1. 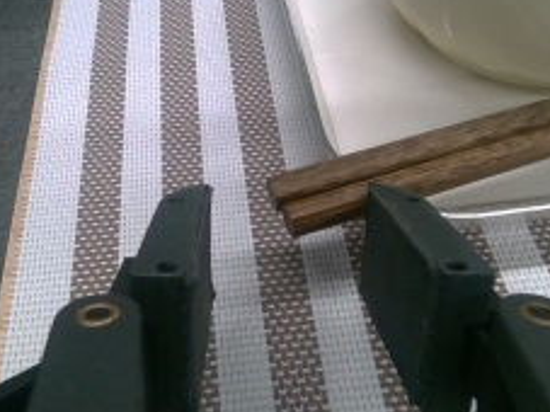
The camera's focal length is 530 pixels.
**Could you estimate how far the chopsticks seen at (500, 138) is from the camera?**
Depth: 0.106 m.

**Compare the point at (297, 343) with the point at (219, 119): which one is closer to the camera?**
Closer: the point at (297, 343)

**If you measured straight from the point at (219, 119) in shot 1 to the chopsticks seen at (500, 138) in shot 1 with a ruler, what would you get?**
Roughly 0.078 m.

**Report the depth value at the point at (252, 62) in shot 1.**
The depth is 0.169 m.

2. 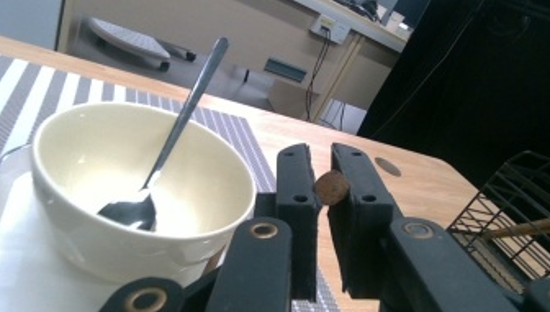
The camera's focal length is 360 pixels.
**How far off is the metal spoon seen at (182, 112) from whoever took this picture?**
The depth is 0.250 m.

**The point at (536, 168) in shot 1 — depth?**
Roughly 0.143 m from the viewpoint.

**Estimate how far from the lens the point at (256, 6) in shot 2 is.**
Looks like 1.460 m.

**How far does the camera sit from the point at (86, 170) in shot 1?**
About 0.144 m.

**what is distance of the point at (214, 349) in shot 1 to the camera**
Its depth is about 0.116 m.

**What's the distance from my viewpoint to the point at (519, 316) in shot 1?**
Roughly 0.070 m.

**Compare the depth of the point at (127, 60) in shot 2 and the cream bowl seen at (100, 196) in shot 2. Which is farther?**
My answer is the point at (127, 60) in shot 2.

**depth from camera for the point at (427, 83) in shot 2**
Depth: 1.520 m.

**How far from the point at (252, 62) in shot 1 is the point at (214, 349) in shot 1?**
Estimated: 0.094 m.

